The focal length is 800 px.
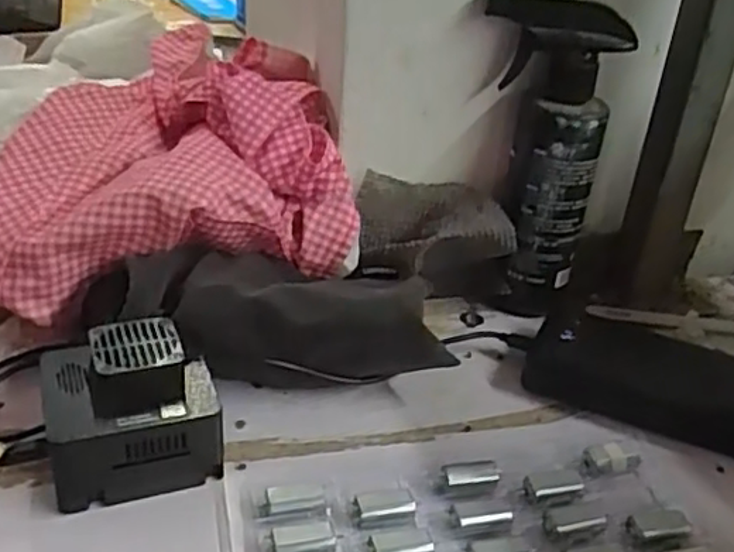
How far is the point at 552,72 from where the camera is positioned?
0.496 meters

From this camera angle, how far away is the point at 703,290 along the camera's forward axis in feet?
1.970

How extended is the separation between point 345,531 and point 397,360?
0.353 ft

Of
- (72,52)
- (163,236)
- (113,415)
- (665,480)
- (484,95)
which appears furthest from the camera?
(72,52)

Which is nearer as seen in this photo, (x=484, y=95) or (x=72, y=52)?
(x=484, y=95)

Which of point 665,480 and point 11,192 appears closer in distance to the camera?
point 665,480

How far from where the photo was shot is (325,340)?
0.437 m

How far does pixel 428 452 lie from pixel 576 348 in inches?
5.20

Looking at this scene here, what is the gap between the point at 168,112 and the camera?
53.9cm

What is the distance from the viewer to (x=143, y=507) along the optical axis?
0.383 m

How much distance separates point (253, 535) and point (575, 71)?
0.328 m

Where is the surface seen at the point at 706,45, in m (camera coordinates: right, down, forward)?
(0.200, -0.136, 0.472)

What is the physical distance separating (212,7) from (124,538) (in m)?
0.942

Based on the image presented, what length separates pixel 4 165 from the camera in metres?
0.497

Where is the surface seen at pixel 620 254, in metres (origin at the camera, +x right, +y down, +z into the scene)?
(0.179, -0.015, 0.563)

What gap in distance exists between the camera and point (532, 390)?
482mm

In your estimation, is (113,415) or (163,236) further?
(163,236)

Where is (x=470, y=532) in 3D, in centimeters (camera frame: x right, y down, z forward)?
(4.9, 12.0, 37.3)

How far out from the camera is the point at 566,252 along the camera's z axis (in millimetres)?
534

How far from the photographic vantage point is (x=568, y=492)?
15.73 inches

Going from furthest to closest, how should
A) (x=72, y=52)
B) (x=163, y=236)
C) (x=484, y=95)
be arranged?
(x=72, y=52), (x=484, y=95), (x=163, y=236)

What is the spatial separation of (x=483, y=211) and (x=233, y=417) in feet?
0.674

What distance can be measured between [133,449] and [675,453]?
0.288m
